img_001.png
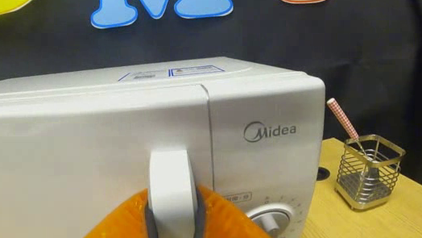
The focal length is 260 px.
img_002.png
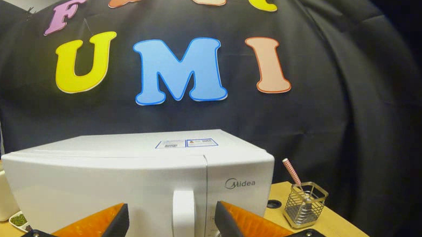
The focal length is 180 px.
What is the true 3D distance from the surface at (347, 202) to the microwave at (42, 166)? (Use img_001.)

396 millimeters

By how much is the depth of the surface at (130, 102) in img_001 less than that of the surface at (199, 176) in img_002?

27 millimeters

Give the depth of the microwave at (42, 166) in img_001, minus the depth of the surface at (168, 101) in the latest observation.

-457 millimeters

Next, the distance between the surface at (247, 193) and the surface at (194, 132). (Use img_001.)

57 millimeters

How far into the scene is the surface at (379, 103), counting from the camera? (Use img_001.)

616 millimeters

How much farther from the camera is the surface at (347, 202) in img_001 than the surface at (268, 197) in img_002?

181 millimeters

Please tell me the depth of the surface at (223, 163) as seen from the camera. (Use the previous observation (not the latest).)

145 millimeters

